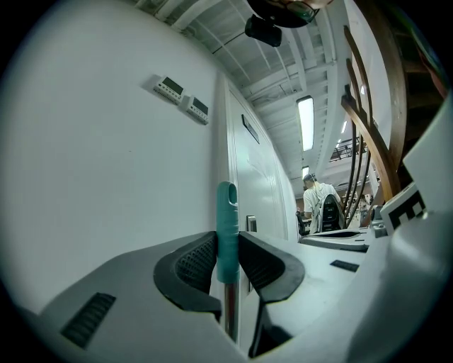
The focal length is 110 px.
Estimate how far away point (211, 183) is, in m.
0.308
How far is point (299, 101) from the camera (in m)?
0.930
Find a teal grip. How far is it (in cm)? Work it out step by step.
Location: (227, 193)
Opposite edges: (216, 232), (238, 232)
Span in the image = 238 - 216 = 22 px
Physical span ≈ 2.0 cm
Depth = focal length * physical span / span in the image = 110 * 2.0 / 22 = 10.0 cm
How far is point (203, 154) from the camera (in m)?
0.303
